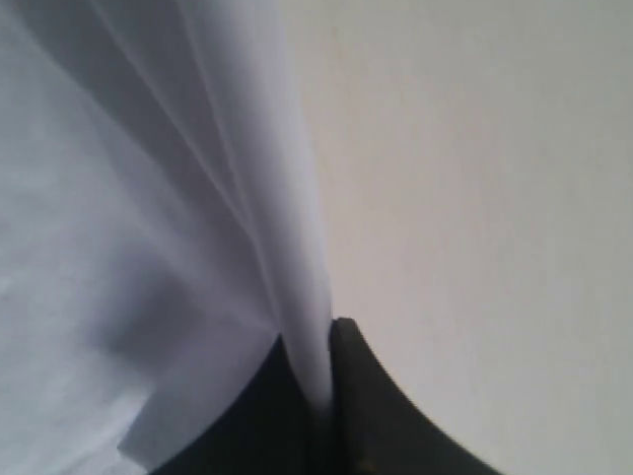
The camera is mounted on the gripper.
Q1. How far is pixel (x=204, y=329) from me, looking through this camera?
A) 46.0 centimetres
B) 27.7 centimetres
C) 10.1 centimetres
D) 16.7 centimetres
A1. D

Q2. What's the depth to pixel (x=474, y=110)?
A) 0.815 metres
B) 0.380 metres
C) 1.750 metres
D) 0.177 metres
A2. D

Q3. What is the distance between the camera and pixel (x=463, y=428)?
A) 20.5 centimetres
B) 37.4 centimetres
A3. A

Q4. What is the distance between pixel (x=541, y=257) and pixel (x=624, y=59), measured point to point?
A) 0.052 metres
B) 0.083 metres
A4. B

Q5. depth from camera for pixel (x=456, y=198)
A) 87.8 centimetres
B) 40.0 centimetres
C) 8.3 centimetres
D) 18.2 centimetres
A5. D

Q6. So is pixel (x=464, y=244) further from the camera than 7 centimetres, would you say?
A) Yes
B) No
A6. A

